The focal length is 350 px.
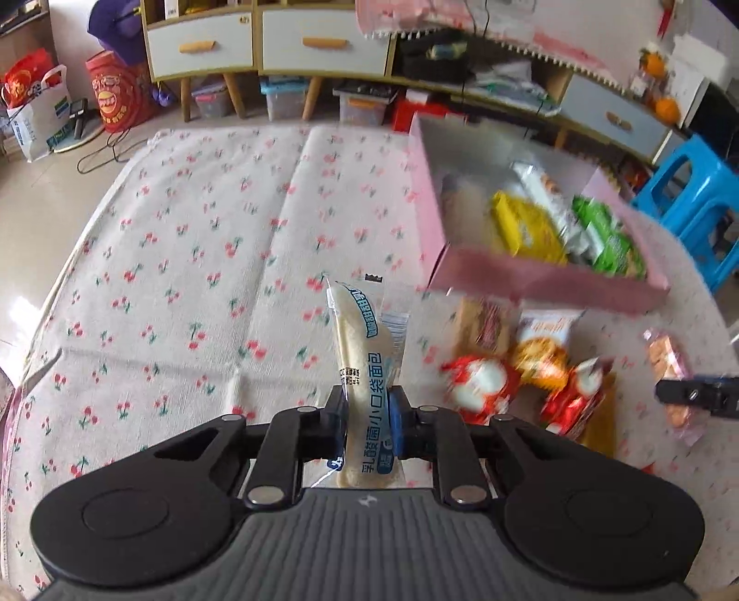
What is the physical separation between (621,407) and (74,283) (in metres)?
0.469

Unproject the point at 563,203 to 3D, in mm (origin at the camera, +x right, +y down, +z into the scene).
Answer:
(199, -111, 293)

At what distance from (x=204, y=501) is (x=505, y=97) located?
43.80 inches

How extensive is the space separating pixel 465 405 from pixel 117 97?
145.3 cm

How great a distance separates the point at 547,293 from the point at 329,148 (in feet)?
0.853

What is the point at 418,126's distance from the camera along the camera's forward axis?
296 mm

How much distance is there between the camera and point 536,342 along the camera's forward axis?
21.0cm

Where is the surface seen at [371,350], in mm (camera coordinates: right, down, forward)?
(2, 15, 147)

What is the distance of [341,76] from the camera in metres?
0.840

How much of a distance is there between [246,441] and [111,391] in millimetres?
162

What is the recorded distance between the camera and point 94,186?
775 millimetres

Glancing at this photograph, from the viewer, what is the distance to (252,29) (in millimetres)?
686

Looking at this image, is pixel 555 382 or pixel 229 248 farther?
pixel 229 248

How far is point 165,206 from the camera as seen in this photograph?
10.64 inches

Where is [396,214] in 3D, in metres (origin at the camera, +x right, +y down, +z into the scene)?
(0.026, -0.087, 0.290)

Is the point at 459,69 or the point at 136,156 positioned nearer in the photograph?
the point at 136,156

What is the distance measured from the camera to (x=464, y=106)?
883mm

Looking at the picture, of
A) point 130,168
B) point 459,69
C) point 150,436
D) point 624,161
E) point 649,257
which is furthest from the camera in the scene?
point 624,161

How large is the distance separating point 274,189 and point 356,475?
255 millimetres

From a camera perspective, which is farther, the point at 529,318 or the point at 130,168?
the point at 130,168

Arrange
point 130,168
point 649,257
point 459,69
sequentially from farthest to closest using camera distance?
point 459,69 > point 130,168 > point 649,257

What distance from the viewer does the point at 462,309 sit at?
220 mm

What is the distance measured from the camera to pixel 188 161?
309mm
